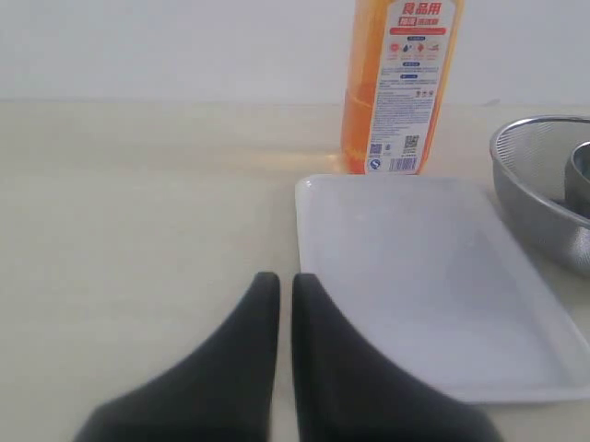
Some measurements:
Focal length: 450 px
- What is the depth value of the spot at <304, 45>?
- about 61.8 cm
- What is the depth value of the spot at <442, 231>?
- about 41.5 cm
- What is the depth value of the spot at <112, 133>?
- about 56.5 cm
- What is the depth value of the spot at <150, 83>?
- about 64.2 cm
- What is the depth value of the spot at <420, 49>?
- about 41.0 cm
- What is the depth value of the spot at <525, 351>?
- about 31.1 cm
